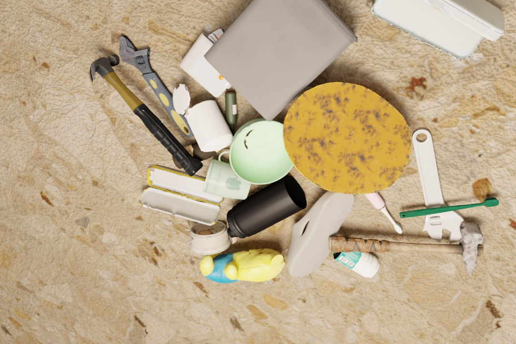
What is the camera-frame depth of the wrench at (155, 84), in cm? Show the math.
Edges: (119, 47), (193, 133)
Actual size across the line of sight ≈ 26.0 cm
Size in the image = √((193 - 119)² + (133 - 47)²) = 113 px
Focal length ≈ 440 px
Distance = focal length × actual size / size in the image = 440 × 26.0 / 113 = 101.2 cm
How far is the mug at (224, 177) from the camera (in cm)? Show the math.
Edges: (207, 172), (251, 185)
Actual size across the line of sight ≈ 10.7 cm
Size in the image = √((251 - 207)² + (185 - 172)²) = 46 px
Distance = focal length × actual size / size in the image = 440 × 10.7 / 46 = 102.3 cm
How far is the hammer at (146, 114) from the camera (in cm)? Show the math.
Edges: (96, 59), (202, 166)
Actual size across the line of sight ≈ 33.7 cm
Size in the image = √((202 - 96)² + (166 - 59)²) = 151 px
Distance = focal length × actual size / size in the image = 440 × 33.7 / 151 = 98.2 cm
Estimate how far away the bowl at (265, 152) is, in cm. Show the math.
Edges: (230, 163), (292, 163)
Actual size across the line of sight ≈ 13.7 cm
Size in the image = 292 - 230 = 62 px
Distance = focal length × actual size / size in the image = 440 × 13.7 / 62 = 97.2 cm
